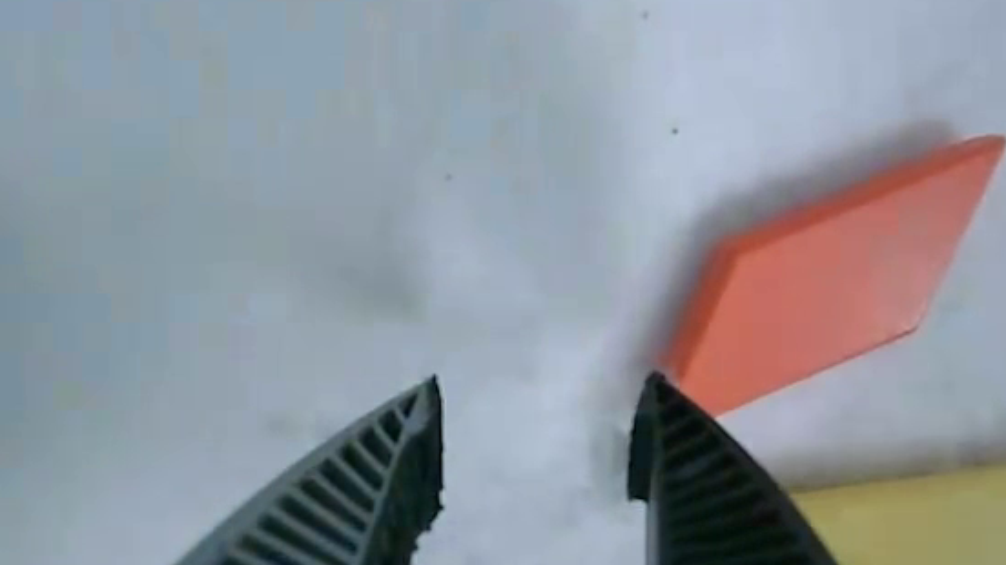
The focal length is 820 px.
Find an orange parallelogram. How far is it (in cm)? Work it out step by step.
Position in the image: (837, 276)
Edge pixels: (662, 351), (972, 219)
Span in the image = √((972 − 662)² + (351 − 219)²) = 337 px
Physical span ≈ 5.4 cm
Depth = focal length × physical span ÷ span in the image = 820 × 5.4 ÷ 337 = 13.1 cm
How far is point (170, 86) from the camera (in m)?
0.130
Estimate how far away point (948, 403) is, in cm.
15.0
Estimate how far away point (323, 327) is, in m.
0.138
